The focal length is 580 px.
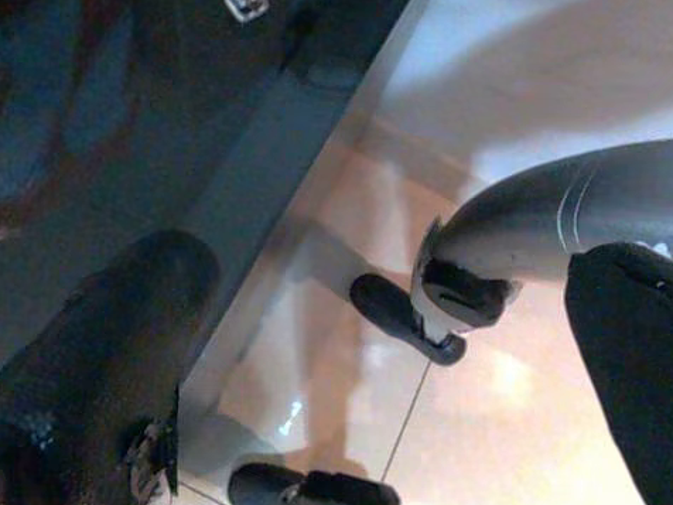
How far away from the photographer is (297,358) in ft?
2.485

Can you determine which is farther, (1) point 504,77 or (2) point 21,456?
(1) point 504,77

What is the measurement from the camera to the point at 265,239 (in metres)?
0.252

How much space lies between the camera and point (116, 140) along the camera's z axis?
25.2 centimetres

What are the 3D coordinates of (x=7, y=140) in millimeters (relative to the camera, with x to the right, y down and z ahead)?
(-142, -48, 244)

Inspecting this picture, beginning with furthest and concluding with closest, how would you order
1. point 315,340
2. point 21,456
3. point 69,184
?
point 315,340
point 69,184
point 21,456

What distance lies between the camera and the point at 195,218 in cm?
24.9

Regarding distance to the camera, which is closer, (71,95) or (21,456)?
(21,456)

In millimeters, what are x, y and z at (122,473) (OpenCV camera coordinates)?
(-26, 27, 71)

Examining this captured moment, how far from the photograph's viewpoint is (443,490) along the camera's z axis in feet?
2.642

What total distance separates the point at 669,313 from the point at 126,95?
24.2 cm

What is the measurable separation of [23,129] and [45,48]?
4.1 centimetres

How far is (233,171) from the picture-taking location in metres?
0.257

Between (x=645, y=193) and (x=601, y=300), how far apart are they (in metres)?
0.256

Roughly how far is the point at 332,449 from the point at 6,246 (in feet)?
1.895

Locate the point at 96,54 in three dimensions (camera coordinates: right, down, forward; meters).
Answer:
(-0.111, -0.092, 0.260)

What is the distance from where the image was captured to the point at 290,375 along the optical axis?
75.0 cm

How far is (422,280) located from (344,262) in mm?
261

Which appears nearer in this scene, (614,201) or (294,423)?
(614,201)

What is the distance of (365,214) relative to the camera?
0.817 metres

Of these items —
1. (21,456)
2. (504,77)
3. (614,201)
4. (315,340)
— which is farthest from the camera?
(315,340)

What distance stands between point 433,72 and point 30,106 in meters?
0.549

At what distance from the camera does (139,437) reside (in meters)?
0.075
